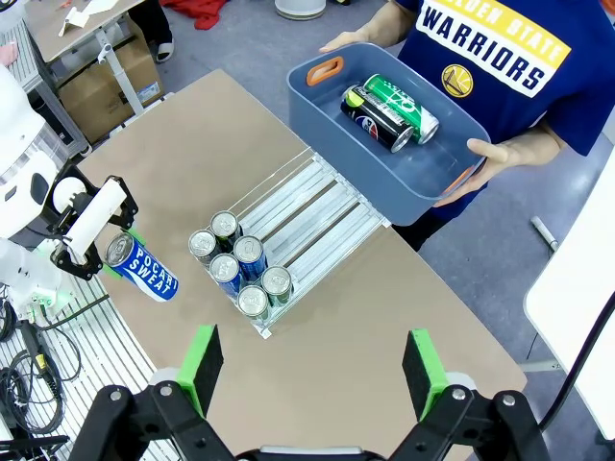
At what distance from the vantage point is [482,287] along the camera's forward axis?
1.683m

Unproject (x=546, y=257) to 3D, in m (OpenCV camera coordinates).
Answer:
(1.459, 0.107, 1.758)

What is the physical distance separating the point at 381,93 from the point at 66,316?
37.33 inches

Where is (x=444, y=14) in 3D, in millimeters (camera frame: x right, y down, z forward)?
(224, -368, 448)

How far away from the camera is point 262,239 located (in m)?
0.748

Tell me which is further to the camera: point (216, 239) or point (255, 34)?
point (255, 34)

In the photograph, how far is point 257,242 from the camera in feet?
1.977

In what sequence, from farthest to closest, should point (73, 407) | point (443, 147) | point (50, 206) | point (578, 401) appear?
1. point (578, 401)
2. point (73, 407)
3. point (443, 147)
4. point (50, 206)

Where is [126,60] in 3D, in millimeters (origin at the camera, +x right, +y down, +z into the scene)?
(-1030, -1025, 1605)

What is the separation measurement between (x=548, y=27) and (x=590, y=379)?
2.859 feet

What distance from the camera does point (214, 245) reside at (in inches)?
24.21

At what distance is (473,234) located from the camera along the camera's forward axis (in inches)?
70.00

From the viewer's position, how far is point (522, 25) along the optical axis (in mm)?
365

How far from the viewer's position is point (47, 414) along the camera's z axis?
68.7 cm

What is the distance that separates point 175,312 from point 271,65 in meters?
1.890

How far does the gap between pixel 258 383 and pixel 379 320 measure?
281 mm

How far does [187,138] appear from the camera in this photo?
839mm

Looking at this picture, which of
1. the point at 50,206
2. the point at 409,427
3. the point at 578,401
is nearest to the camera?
the point at 50,206

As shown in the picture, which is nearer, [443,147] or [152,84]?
[443,147]

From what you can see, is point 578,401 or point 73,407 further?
point 578,401

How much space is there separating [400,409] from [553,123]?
629 millimetres

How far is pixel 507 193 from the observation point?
1.879 meters

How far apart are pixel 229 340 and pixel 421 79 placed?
1.980ft
